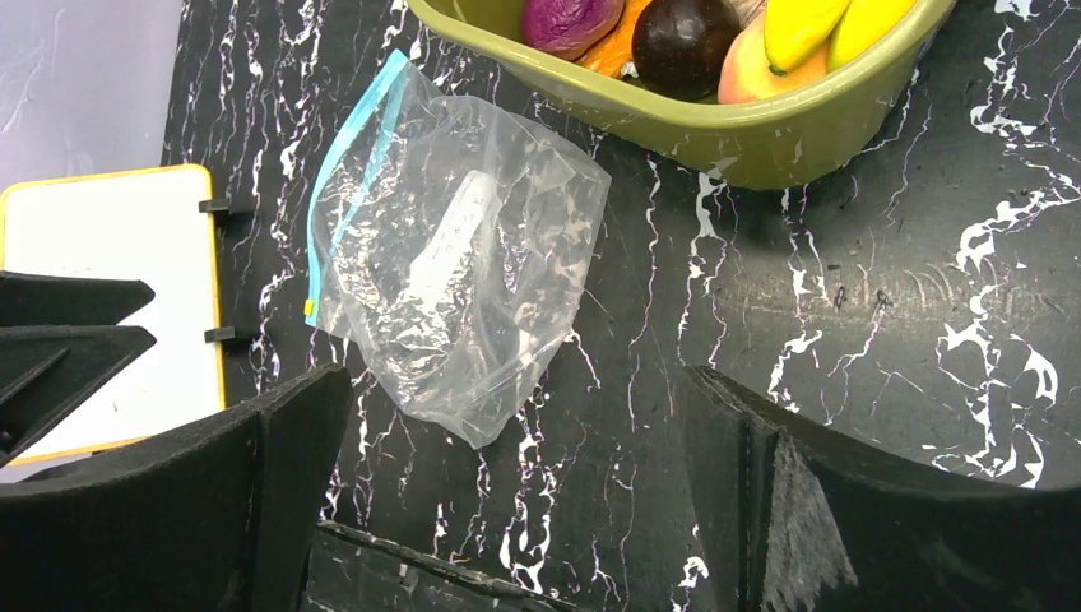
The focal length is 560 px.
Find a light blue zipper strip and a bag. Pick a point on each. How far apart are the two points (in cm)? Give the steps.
Light blue zipper strip: at (384, 82), depth ≈ 46.9 cm
Bag: at (455, 211), depth ≈ 47.5 cm
Gap in the image plane ≈ 12.5 cm
Depth gap = 47.5 − 46.9 = 0.6 cm
Distance = √(gap in the image plane² + depth gap²) = √(12.5² + 0.6²) = 12.5 cm
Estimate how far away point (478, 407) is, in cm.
43.8
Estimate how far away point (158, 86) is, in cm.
72.2
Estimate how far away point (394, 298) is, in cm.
48.8
